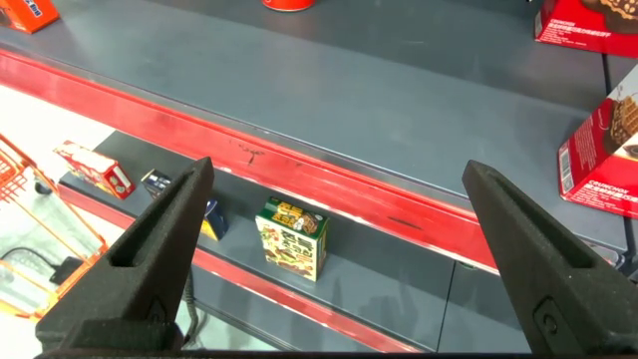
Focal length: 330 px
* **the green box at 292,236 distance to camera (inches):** 20.4
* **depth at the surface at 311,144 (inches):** 10.4
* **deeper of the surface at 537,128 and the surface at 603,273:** surface at 537,128
